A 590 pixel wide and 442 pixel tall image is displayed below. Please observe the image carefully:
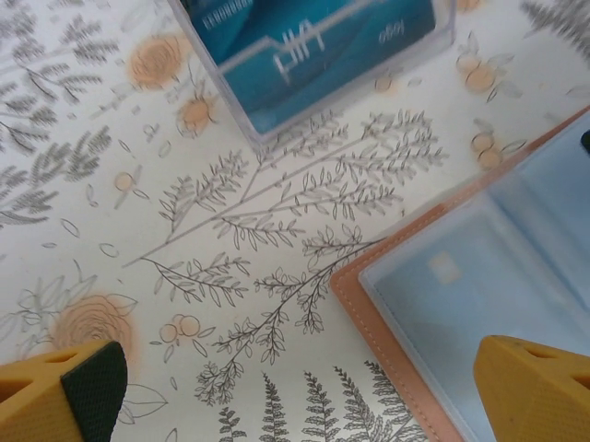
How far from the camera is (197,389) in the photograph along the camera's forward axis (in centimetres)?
15.8

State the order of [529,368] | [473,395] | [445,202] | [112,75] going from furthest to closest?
1. [112,75]
2. [445,202]
3. [473,395]
4. [529,368]

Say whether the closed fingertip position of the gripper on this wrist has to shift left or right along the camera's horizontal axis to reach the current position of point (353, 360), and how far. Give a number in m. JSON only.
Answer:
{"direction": "right", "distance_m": 0.024}

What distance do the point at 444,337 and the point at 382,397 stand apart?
0.118ft

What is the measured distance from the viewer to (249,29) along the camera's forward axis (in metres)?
0.136

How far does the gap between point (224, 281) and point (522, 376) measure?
118mm

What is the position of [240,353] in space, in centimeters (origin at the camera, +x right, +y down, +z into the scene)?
(-2.2, 5.8, 15.8)

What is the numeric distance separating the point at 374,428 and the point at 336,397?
0.019 metres

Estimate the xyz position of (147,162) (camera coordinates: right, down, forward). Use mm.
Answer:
(-71, -29, 178)

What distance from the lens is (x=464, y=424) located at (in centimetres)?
13.4

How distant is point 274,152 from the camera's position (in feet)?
0.557

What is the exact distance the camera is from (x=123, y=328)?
0.548ft

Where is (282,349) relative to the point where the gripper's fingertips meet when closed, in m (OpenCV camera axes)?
(-0.006, 0.020, 0.062)

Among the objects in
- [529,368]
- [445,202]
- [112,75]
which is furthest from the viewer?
[112,75]

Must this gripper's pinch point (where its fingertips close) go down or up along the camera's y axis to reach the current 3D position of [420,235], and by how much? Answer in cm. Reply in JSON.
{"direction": "up", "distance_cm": 2.9}

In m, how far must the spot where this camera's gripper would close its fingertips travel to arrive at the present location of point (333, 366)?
0.066

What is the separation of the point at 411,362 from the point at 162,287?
0.369 feet

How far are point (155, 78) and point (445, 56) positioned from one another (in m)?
0.142

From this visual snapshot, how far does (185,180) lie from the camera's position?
6.85 inches

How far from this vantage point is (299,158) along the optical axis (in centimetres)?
16.8

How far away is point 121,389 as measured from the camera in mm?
93

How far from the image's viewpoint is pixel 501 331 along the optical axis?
13.6 centimetres

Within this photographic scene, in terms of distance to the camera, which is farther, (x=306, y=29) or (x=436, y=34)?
(x=436, y=34)

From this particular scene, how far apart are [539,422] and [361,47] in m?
0.141

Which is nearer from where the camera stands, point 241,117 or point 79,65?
point 241,117

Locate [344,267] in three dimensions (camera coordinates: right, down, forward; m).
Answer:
(0.023, 0.020, 0.156)

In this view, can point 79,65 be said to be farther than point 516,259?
Yes
